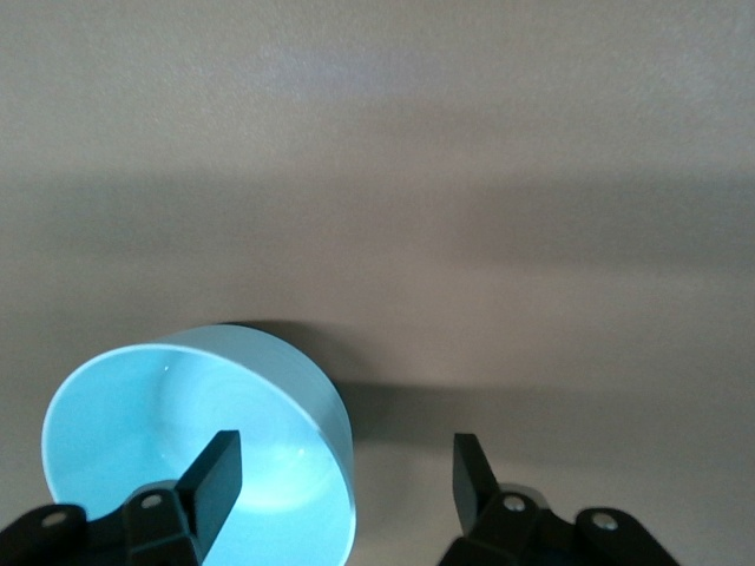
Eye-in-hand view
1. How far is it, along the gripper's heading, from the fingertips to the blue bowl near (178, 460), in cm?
Counting only the direction the gripper points, the blue bowl near (178, 460) is ahead of the jaw tips by 4.0 centimeters.
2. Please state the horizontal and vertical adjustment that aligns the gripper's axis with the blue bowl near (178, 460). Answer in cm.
The alignment correction needed for the blue bowl near (178, 460) in the gripper's own frame is 8.1 centimeters to the left and 2.5 centimeters down.
